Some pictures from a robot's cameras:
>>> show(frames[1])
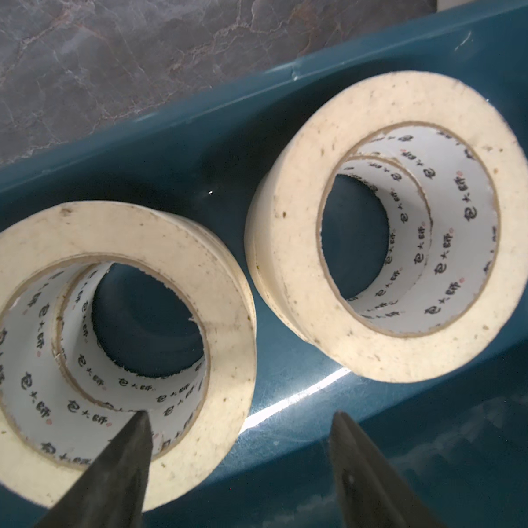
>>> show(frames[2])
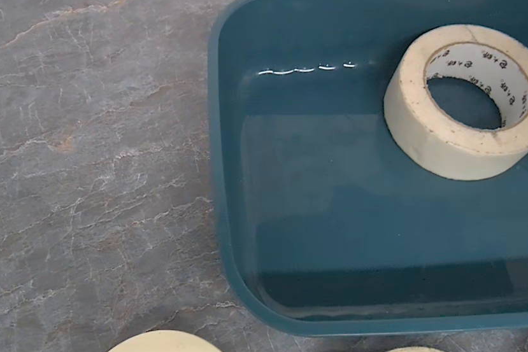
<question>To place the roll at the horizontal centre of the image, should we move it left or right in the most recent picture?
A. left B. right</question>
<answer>A</answer>
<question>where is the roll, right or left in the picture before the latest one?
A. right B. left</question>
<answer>A</answer>
